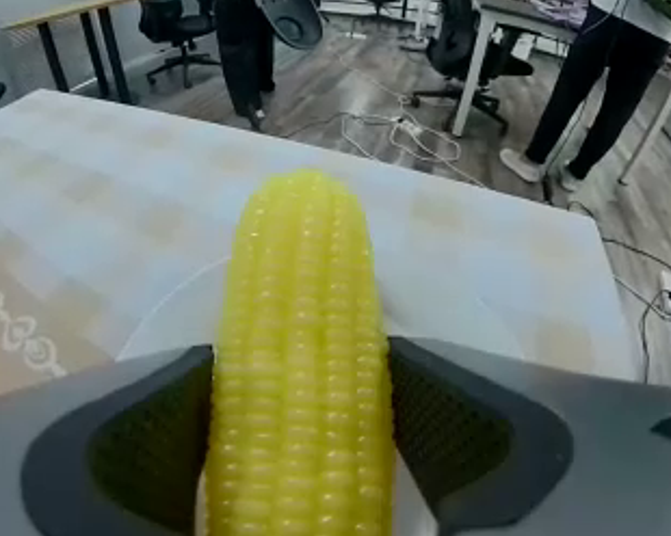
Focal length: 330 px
- From this vantage point, how far off is the surface at (7, 318)?
- approx. 122 mm
- Work out which of the surface at (509, 96) and the surface at (403, 234) is closer to the camera.
- the surface at (403, 234)
- What's the distance from my viewpoint to the surface at (399, 74)?
- approx. 2429 mm
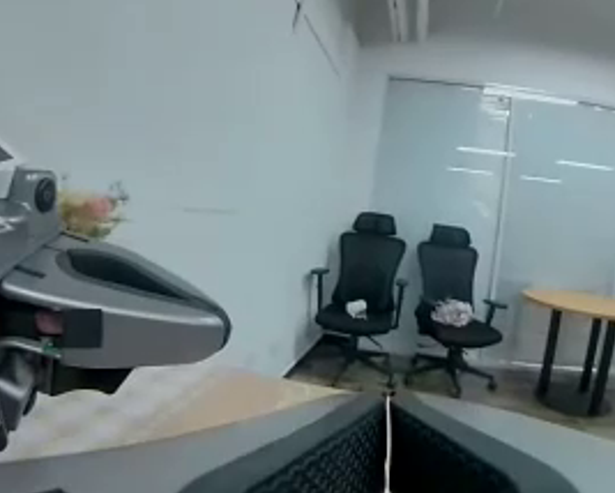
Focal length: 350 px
- From this vantage point, how far off is the surface at (526, 270)?
- approx. 2412 mm
- Work out which of the surface at (134, 399) and the surface at (367, 10) is closer to the camera.
- the surface at (134, 399)
- What's the distance from my viewpoint to the surface at (613, 21)?
- approx. 1931 mm
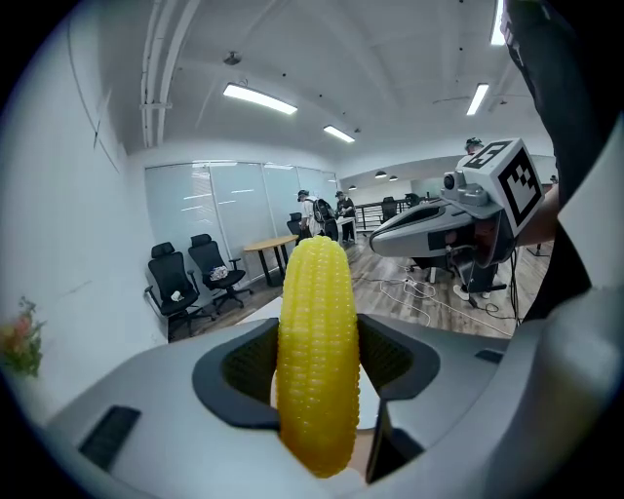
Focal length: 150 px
- From this vantage point, how far off is the surface at (394, 152)?
- approx. 3701 mm
- Work out which of the surface at (401, 266) and the surface at (279, 146) is closer to the camera.
- the surface at (401, 266)
- What's the distance from my viewpoint to the surface at (214, 295)?
- approx. 2143 mm
